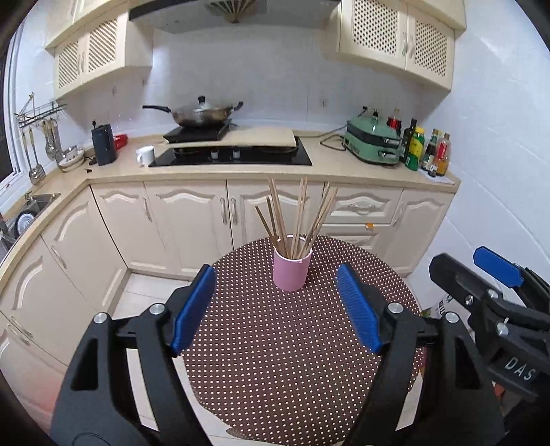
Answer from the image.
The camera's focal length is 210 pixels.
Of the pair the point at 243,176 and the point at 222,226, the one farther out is the point at 222,226.
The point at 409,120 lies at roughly 115.1 cm from the camera.
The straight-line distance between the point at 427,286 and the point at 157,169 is 165.1 cm.
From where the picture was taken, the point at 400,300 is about 43.0 cm away.
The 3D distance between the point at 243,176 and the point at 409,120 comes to 120.5 cm.
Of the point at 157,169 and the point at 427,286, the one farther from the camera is the point at 427,286.
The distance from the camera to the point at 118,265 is 104.2 cm.
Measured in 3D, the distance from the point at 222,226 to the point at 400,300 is 78.2 cm.
